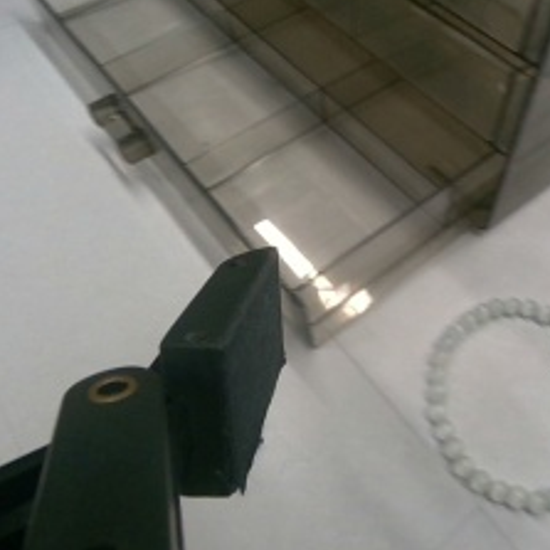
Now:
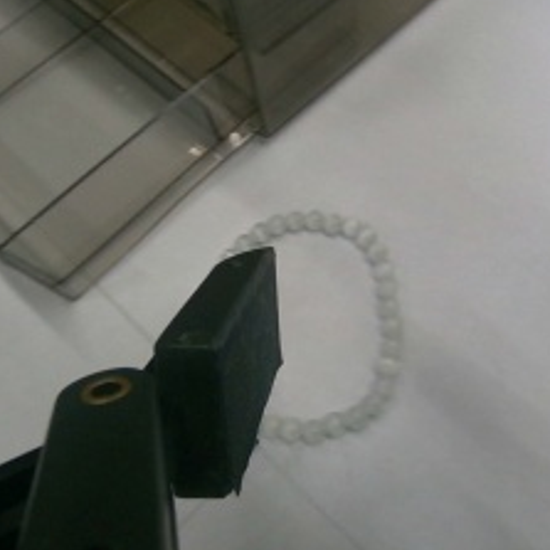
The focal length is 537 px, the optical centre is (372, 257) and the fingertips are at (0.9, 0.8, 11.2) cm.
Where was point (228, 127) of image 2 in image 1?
[450, 217]
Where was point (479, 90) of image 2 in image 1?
out of view
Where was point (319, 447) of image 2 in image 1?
[540, 519]
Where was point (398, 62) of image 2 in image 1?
out of view
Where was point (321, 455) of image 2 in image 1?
[542, 527]
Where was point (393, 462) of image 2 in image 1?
out of view
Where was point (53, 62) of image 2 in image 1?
[297, 142]
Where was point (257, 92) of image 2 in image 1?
[497, 193]
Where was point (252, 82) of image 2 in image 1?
[498, 185]
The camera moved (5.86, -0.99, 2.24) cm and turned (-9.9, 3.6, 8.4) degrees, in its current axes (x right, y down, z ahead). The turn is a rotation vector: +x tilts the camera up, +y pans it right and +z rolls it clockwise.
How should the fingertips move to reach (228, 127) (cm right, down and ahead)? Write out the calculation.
In image 1: (450, 217)
Lens distortion: small
Corrected for the turn = (450, 217) rotated by (9.9, -3.6, -8.4) degrees = (404, 114)
Shift in x = 404 − 228 = 176 px
Pixels from centre = 404 − 372 = 32 px
Depth = (focal length × move right − pixels from centre × move ahead) / shift = (537 × 5.86 − 32 × 2.24) / 176 = (3146.82 − 71.68) / 176 = 3075.14 / 176 = 17.5 cm
Right of the camera = (x − centre x) × depth / focal length = (228 − 372) × 17.5 / 537 = -4.7 cm
Down from the camera = (y − centre y) × depth / focal length = (127 − 257) × 17.5 / 537 = -4.2 cm
From the fingertips = (right, down, depth) − fingertips = (-4.7, -4.2, 17.5) − (0.9, 0.8, 11.2) = (-5.6, -5.0, 6.3) cm
Between the fingers? no
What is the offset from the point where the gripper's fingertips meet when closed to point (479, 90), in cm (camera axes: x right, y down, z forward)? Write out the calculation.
In image 1: out of view, so can't triangulate
Depth by eye ≈ 18.6 cm
Right of the camera = (x − centre x) × depth / focal length = (479 − 372) × 18.6 / 537 = 3.7 cm
Down from the camera = (y − centre y) × depth / focal length = (90 − 257) × 18.6 / 537 = -5.8 cm
From the fingertips = (right, down, depth) − fingertips = (3.7, -5.8, 18.6) − (0.9, 0.8, 11.2) = (2.8, -6.6, 7.4) cm
Between the fingers? no
